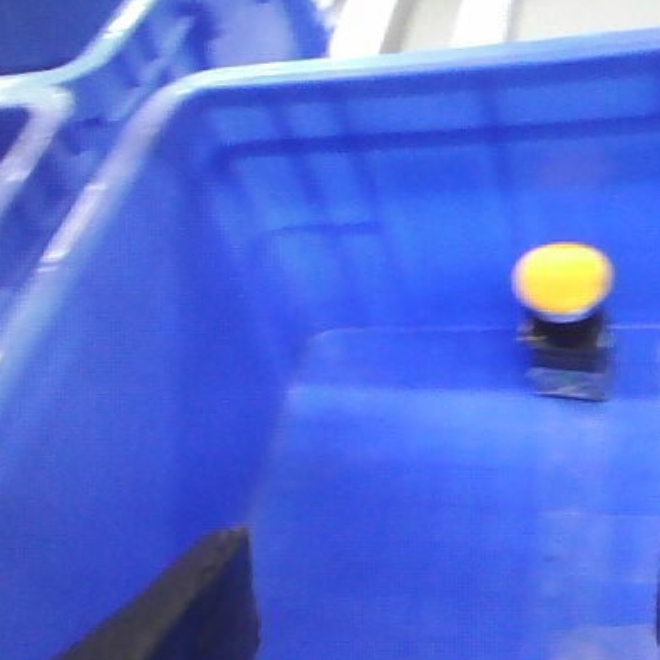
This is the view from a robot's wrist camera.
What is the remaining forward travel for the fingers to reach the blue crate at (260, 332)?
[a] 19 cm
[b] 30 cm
b
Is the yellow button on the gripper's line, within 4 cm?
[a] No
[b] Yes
a
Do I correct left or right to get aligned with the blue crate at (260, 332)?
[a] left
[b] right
a
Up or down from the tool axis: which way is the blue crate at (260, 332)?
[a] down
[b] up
a
